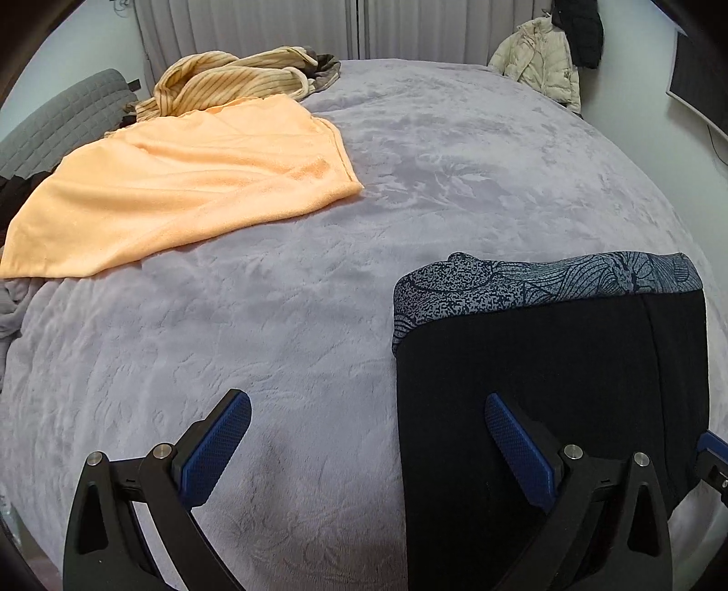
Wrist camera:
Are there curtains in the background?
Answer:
Yes, there are grey curtains at the back of the room.
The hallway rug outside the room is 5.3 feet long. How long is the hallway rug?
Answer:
5.3 feet
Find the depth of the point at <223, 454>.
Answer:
90 millimetres
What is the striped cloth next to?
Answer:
The striped cloth is next to the plain orange cloth on the bed.
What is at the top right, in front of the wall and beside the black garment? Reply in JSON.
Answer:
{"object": "cream puffer jacket"}
